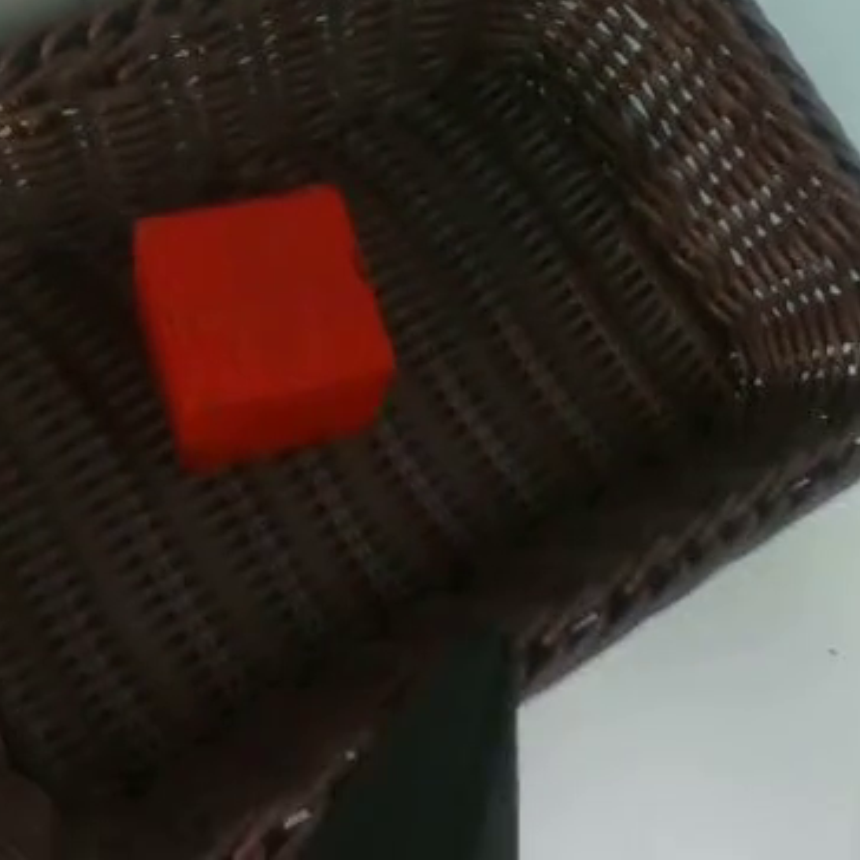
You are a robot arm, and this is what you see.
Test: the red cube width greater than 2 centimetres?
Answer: Yep
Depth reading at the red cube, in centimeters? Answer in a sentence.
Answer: The red cube sits about 33.0 centimetres away.
